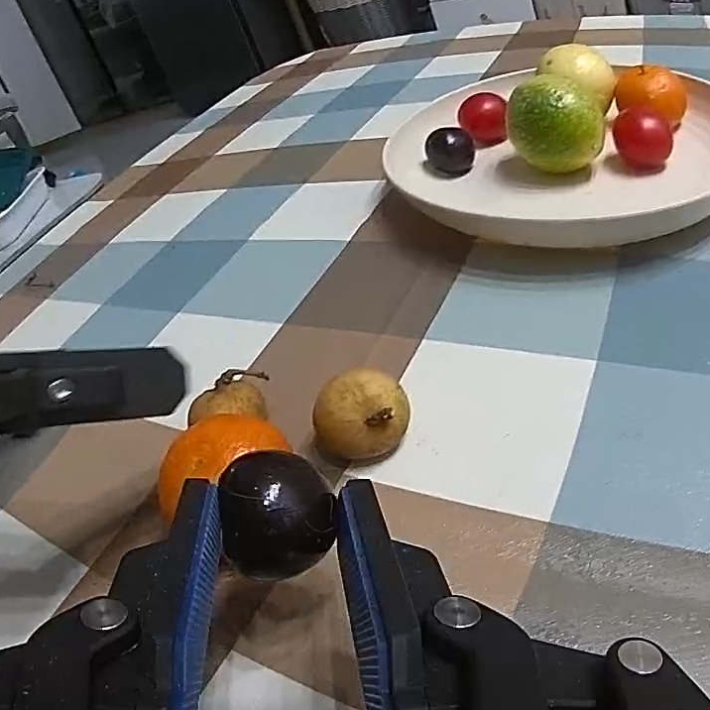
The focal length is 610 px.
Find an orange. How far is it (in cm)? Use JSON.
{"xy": [641, 86], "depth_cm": 27.2}
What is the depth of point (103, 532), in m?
0.21
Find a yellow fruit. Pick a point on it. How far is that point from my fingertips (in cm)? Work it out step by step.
Where the fingertips would meet: at (280, 517), depth ≈ 12.9 cm
Yellow fruit: at (359, 414), depth ≈ 18.4 cm
Ahead = object depth - fingertip depth = 18.4 - 12.9 = 5.5 cm
Right of the fingertips ≈ 2.4 cm
Down from the fingertips ≈ -1.7 cm
Distance = sqrt(ahead^2 + right^2 + down^2) = sqrt(5.5^2 + 2.4^2 + (-1.7)^2) = 6.2 cm
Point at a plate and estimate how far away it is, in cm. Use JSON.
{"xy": [503, 198], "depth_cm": 28.3}
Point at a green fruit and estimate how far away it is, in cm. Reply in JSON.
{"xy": [552, 118], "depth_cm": 25.4}
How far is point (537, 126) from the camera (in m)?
0.26
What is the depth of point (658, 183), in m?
0.25
